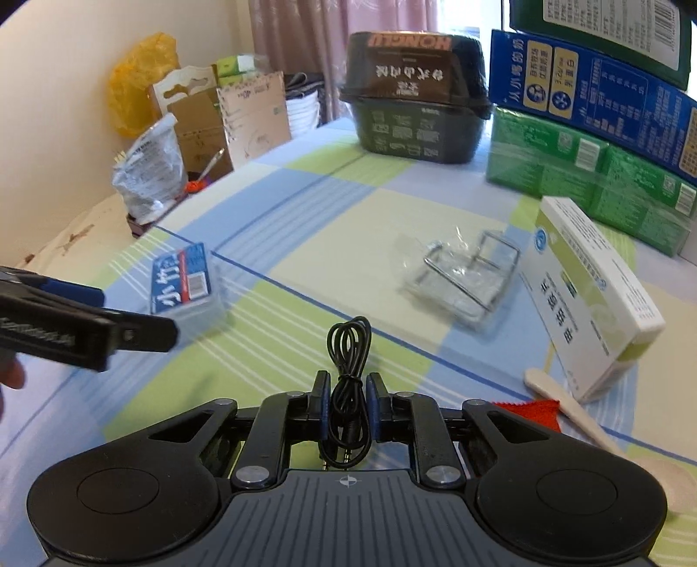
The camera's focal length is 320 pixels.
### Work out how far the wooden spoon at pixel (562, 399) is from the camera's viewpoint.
6.0 in.

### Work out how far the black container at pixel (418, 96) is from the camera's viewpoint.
12.1 in.

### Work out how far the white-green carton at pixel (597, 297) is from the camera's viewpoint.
5.4 in.

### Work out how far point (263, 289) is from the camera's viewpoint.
9.3 in.

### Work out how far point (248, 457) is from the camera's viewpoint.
2.4 in.

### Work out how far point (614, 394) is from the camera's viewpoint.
6.0 in.

